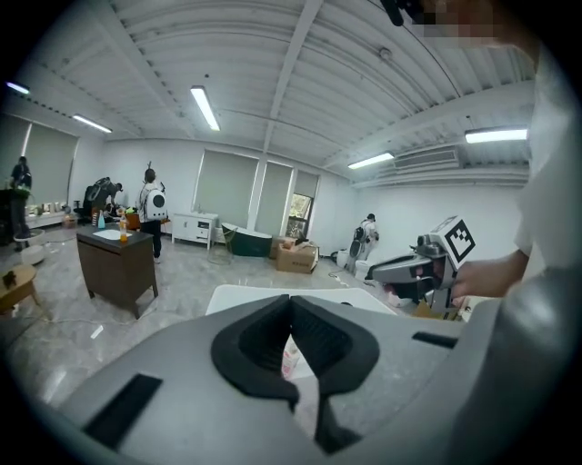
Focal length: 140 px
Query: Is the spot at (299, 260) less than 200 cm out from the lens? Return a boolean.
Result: False
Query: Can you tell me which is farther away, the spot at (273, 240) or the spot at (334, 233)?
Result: The spot at (334, 233)
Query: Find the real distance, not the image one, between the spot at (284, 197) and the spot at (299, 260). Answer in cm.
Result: 202 cm
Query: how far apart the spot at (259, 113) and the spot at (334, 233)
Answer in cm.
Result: 399 cm
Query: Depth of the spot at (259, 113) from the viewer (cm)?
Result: 207 cm
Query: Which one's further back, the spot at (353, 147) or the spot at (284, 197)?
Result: The spot at (284, 197)
